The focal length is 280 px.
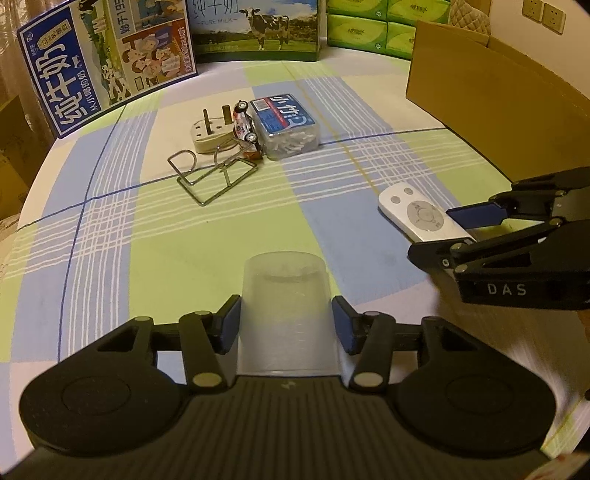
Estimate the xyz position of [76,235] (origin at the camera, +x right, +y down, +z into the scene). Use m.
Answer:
(-0.210, 0.002, 0.214)

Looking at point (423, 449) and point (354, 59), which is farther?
point (354, 59)

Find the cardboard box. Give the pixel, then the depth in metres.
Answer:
(490,85), 0.209 metres

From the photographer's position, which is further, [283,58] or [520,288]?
[283,58]

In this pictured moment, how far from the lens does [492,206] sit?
6.24 inches

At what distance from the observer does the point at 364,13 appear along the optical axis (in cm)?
41.9

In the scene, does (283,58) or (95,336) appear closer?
(95,336)

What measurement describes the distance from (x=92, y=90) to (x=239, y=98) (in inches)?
10.08

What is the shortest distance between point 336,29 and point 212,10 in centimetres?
26.8

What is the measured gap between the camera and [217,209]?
0.738ft

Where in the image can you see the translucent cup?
[288, 306]

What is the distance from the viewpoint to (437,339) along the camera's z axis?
0.241ft

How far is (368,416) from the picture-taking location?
0.155ft

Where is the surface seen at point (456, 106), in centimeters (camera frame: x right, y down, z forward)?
(21.3, -16.1, 27.3)

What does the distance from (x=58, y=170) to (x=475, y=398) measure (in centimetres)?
45.8

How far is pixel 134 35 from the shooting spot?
0.298 metres

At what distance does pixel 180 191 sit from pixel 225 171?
0.154ft

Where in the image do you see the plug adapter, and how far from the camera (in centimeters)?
(210, 134), 26.2 centimeters

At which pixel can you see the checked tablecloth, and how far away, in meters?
(155, 236), 0.210 meters

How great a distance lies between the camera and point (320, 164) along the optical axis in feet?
0.844

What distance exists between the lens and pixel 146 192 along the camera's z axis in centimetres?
24.2
